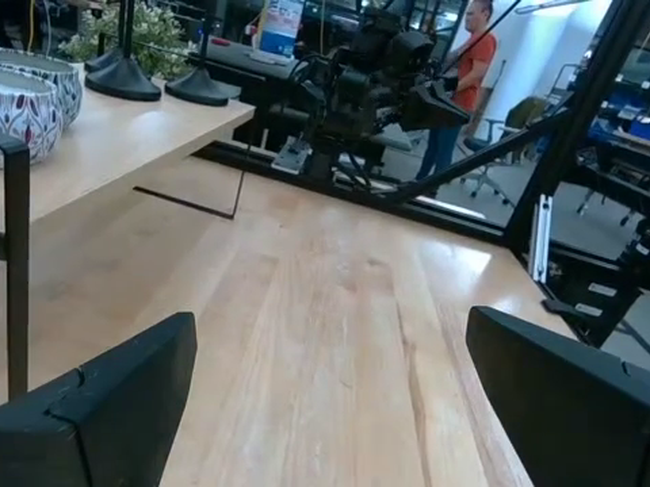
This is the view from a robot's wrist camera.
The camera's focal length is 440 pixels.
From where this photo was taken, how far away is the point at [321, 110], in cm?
That's 70.8 cm.

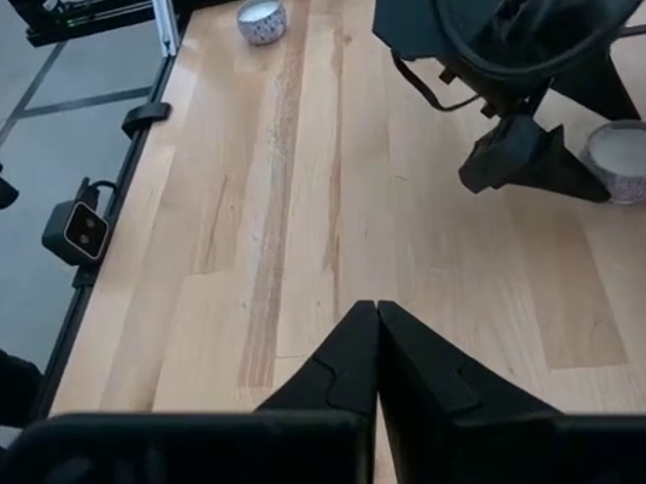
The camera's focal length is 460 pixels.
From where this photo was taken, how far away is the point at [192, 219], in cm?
That's 44.4 cm.

